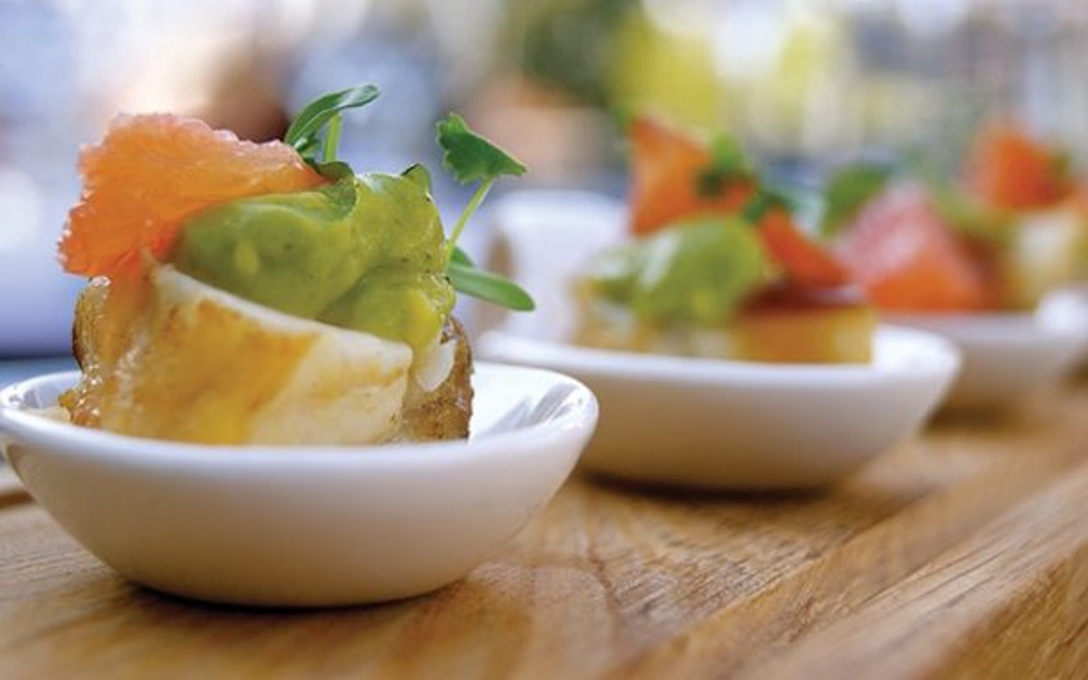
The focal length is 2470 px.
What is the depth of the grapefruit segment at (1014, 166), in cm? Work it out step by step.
Edges: (967, 178), (1072, 178)
Actual size ≈ 2.3 cm
Apparent size = 1072 - 967 = 105 px
Distance = focal length · actual size / apparent size = 2470 · 2.3 / 105 = 54.1 cm
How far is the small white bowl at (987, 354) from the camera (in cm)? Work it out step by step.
Edges: (885, 318), (1087, 350)
Actual size ≈ 3.9 cm
Apparent size = √((1087 - 885)² + (350 - 318)²) = 205 px
Distance = focal length · actual size / apparent size = 2470 · 3.9 / 205 = 47.0 cm
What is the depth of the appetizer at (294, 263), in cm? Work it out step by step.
Edges: (77, 299), (532, 299)
Actual size ≈ 5.1 cm
Apparent size = 532 - 77 = 455 px
Distance = focal length · actual size / apparent size = 2470 · 5.1 / 455 = 27.7 cm
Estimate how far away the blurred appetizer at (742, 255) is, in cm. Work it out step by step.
Edges: (574, 304), (871, 306)
Actual size ≈ 4.6 cm
Apparent size = √((871 - 574)² + (306 - 304)²) = 297 px
Distance = focal length · actual size / apparent size = 2470 · 4.6 / 297 = 38.3 cm
